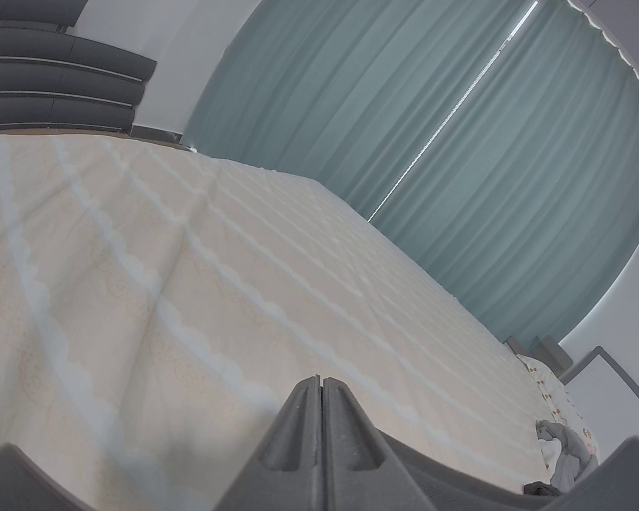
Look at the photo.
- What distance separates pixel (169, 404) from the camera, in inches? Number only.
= 3.7
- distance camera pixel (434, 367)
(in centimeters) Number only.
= 30.8
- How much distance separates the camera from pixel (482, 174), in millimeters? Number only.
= 1091
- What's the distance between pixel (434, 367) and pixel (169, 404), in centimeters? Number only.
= 35.3
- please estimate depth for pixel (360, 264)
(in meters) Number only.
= 0.480
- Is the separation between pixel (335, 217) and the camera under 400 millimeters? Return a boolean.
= false
